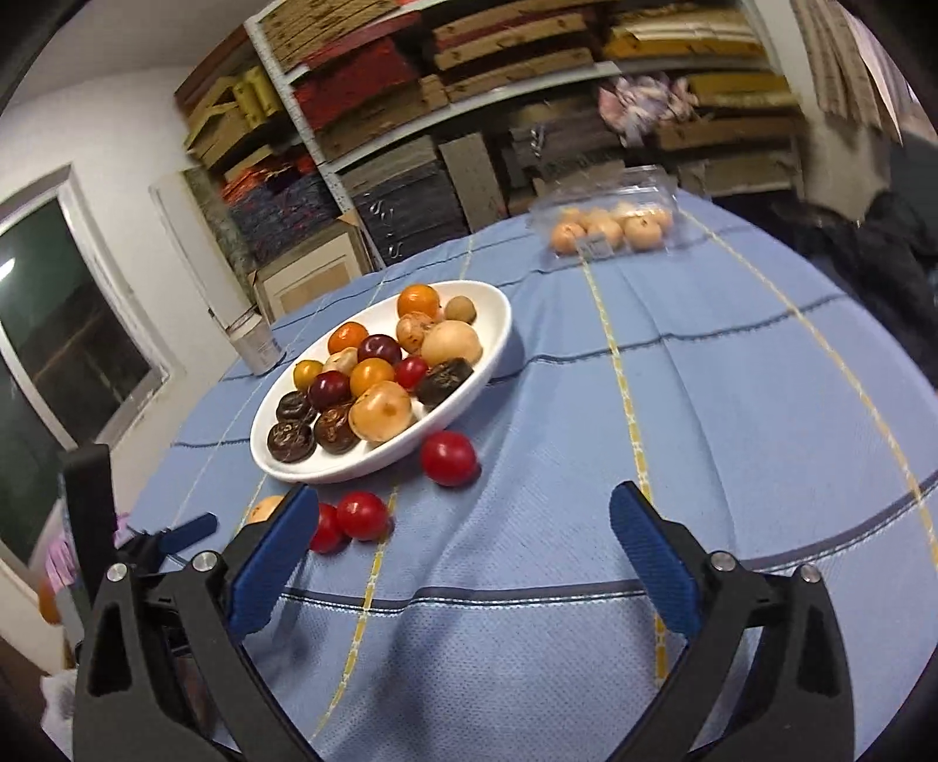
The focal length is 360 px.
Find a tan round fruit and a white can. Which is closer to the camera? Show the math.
Tan round fruit: at (451, 340), depth ≈ 27.1 cm
White can: at (252, 337), depth ≈ 47.4 cm
Comparison: 27.1 < 47.4
Closer: tan round fruit
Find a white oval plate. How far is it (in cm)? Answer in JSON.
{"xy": [493, 297], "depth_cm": 30.9}
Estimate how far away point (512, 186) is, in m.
1.37
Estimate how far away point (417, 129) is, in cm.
104.9
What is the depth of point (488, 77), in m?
0.89
